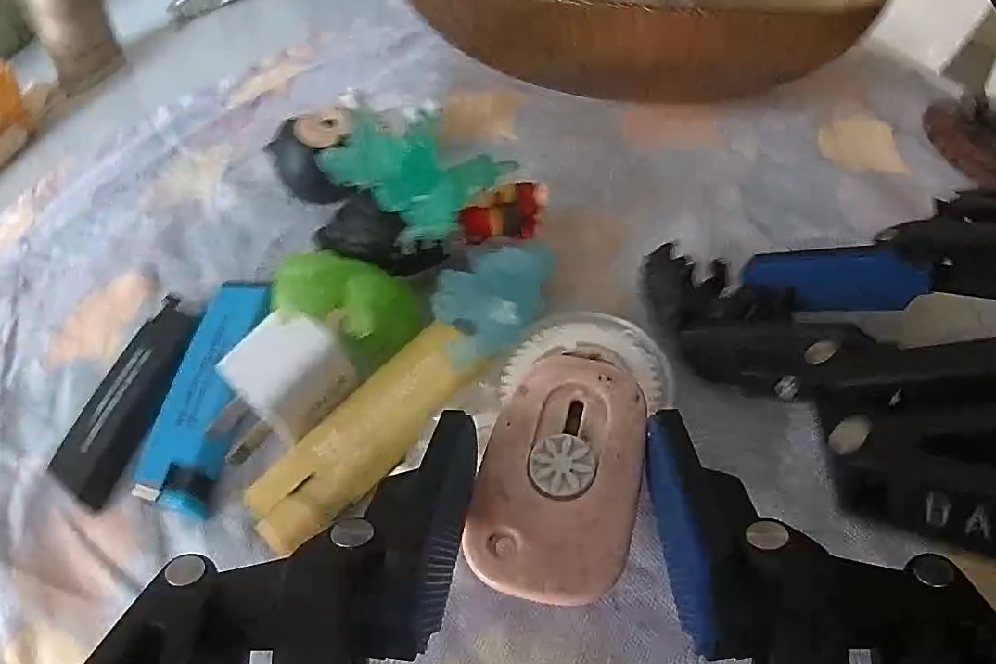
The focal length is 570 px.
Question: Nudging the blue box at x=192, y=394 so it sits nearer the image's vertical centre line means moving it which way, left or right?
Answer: right

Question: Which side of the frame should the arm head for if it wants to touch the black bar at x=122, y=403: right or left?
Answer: left

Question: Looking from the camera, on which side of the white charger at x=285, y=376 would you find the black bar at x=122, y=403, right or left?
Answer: left

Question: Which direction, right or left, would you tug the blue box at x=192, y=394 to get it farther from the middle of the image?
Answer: left

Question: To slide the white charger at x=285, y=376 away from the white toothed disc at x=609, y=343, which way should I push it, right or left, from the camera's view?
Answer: left

